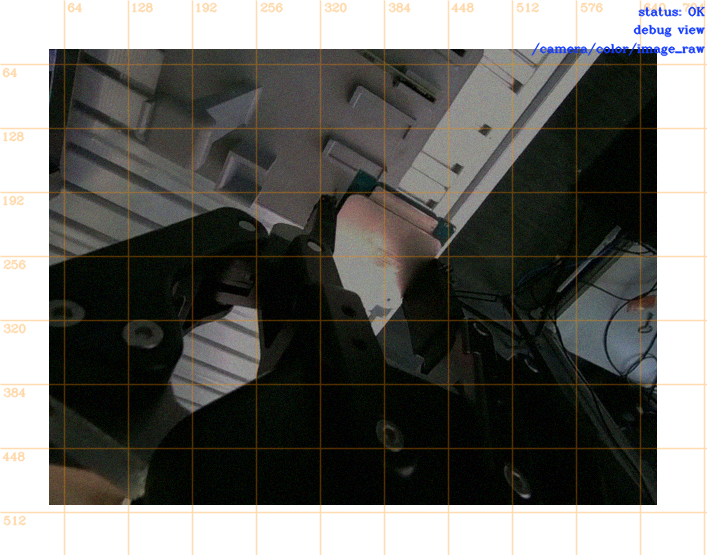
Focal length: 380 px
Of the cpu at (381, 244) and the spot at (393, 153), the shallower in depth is the cpu at (381, 244).
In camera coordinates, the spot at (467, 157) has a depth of 339 mm.
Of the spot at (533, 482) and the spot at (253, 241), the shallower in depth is the spot at (533, 482).
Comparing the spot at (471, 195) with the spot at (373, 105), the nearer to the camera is the spot at (373, 105).
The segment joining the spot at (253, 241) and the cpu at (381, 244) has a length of 58 mm.
